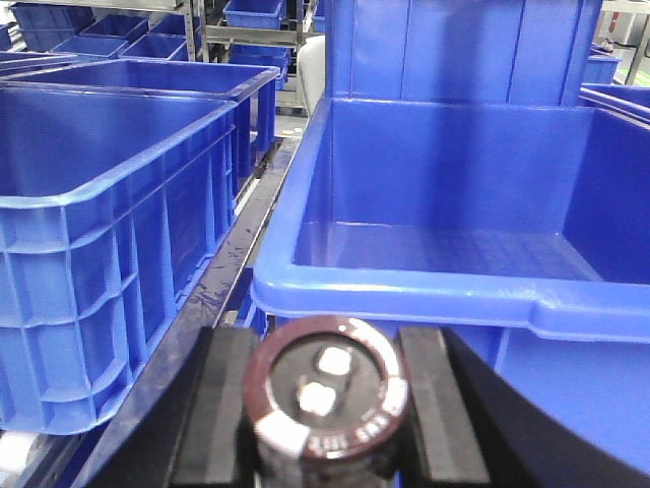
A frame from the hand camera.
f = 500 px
### What's the depth of the capacitor at x=328, y=392 in this frame in millimeters?
About 88 millimetres

### How much larger is the depth of the blue bin at x=407, y=290 than that of pixel x=513, y=461 in millimeters?
About 130 millimetres

### Depth reading at pixel x=149, y=100 in millimeters?
About 619 millimetres

### Camera-to-pixel x=223, y=412 range in millimeters?
About 87 millimetres

### For pixel x=293, y=168 and pixel x=466, y=120, which is farther from the camera?
Pixel x=466, y=120

### If I'm looking through this camera, how far away is pixel x=114, y=418 in millimeters?
About 329 millimetres

### What distance separates the blue bin at x=407, y=290 from the capacitor at x=328, y=392 in millimeters?
About 117 millimetres

### Where along the depth axis is pixel x=625, y=365, counting from the camera in millimeters?
About 220 millimetres

